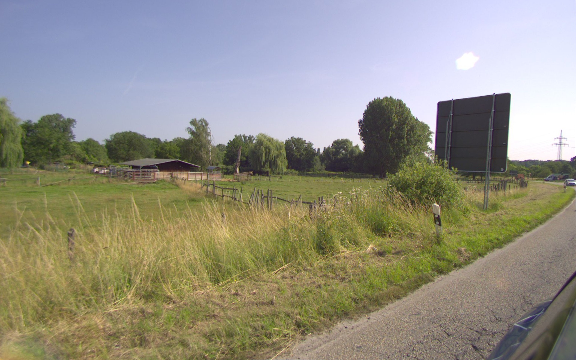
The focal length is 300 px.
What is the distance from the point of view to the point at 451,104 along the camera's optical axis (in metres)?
14.9

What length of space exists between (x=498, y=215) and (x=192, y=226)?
43.1 feet

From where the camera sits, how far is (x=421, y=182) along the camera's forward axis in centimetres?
1125

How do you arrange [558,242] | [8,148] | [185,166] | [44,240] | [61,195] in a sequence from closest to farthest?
[558,242]
[44,240]
[61,195]
[8,148]
[185,166]

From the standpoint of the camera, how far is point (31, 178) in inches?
1773

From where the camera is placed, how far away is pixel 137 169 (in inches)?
1977

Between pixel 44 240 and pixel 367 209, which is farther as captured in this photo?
pixel 44 240

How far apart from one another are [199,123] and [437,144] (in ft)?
218

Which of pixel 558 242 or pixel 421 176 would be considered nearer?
pixel 558 242

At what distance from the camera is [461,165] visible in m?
14.6

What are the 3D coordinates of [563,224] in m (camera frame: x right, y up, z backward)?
(9.11, -1.52, -9.71)

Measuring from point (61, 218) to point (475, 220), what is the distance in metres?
19.8

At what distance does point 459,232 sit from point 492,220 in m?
2.92

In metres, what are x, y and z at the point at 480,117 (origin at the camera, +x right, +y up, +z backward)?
(9.21, 2.68, -13.97)

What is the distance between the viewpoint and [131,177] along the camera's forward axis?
47.8 meters

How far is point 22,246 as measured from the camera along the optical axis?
9.91 m

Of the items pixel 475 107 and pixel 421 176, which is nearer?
pixel 421 176

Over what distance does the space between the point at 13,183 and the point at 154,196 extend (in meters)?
25.3

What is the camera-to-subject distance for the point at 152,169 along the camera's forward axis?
56408 mm

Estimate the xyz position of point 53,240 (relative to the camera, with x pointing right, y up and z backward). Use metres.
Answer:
(-8.48, -2.26, -10.96)

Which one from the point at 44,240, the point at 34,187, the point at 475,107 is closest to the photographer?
the point at 44,240

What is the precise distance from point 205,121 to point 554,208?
7009 cm

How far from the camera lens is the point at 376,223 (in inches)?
325
